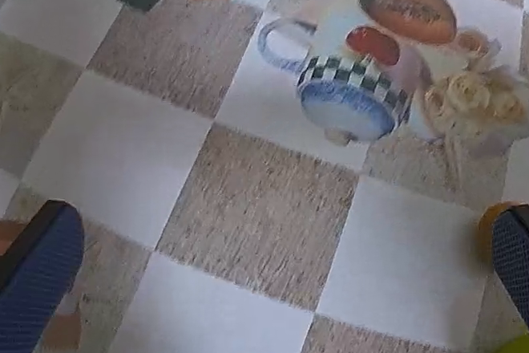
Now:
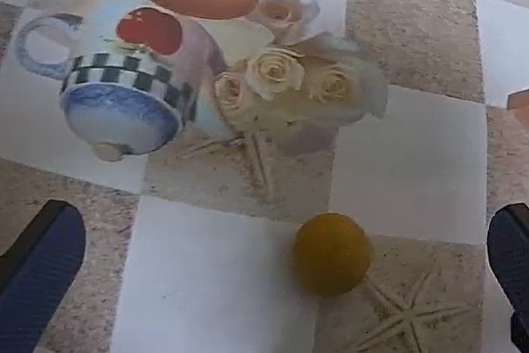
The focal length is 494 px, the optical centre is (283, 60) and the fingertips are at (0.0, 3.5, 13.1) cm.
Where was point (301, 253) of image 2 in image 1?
[478, 236]
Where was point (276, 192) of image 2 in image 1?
[464, 185]
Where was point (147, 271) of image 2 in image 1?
[361, 236]
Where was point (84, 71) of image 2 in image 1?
[319, 69]
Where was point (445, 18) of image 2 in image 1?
out of view
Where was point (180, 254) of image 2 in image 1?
[387, 225]
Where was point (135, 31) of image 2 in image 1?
[362, 44]
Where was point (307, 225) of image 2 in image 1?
[484, 213]
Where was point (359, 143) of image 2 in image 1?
[526, 155]
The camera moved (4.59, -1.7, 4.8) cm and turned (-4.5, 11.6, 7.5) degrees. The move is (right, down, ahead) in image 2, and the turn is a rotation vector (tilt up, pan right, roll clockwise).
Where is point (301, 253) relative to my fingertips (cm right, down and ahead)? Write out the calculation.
Match in image 1: (478, 236)
Lens distortion: large, but it has little effect on this depth
With the camera's turn undone = (478, 236) rotated by (4.5, -11.6, -7.5) degrees = (384, 166)
Parallax in y = 166 - 253 = -87 px
Pixels from centre = 166 - 60 = 106 px
Depth = (focal length * move down - pixels from centre * move ahead) / parallax = (494 * (-1.7) - 106 * 4.8) / (-87) = (-839.8 - 508.8) / (-87) = -1348.6 / (-87) = 15.5 cm
Right of the camera ~ 0.6 cm
Down from the camera ~ 6.4 cm
From the fingertips = (right, down, depth) - fingertips = (0.6, 6.4, 15.5) - (0.0, 3.5, 13.1) = (0.6, 2.9, 2.4) cm
Between the fingers? no
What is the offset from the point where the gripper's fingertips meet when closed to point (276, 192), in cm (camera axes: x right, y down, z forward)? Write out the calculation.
Match in image 1: (464, 185)
Lens distortion: too large to triangulate
Depth by eye ~ 17.3 cm
Right of the camera = (x - centre x) * depth / focal length = (276 - 283) * 17.3 / 494 = -0.2 cm
Down from the camera = (y - centre y) * depth / focal length = (192 - 60) * 17.3 / 494 = 4.6 cm
From the fingertips = (right, down, depth) - fingertips = (-0.2, 4.6, 17.3) - (0.0, 3.5, 13.1) = (-0.2, 1.1, 4.2) cm
Between the fingers? no
